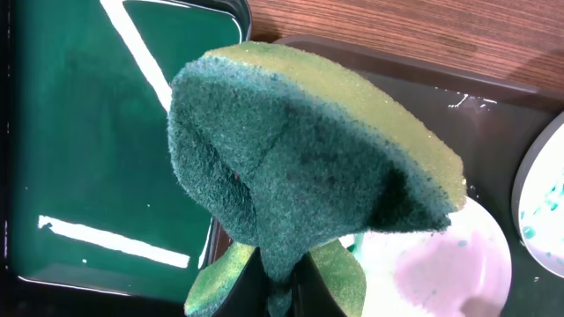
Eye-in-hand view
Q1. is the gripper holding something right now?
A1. yes, it is

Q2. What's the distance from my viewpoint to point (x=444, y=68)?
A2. 219 mm

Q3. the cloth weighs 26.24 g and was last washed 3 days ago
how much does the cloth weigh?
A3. the cloth weighs 26.24 g.

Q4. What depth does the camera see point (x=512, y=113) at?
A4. 236 mm

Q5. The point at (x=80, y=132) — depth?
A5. 227 mm

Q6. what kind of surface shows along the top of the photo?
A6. it's a brown surface with a wood grain look.

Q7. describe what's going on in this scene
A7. a black gripper is pinching a soft two-tone cloth, dark teal on one side and yellowish on the other. to the left is a green tray-like area with white stripes, and to the right a dark brown tray with a pinkish round dish on it. part of another round white item shows at the right edge.

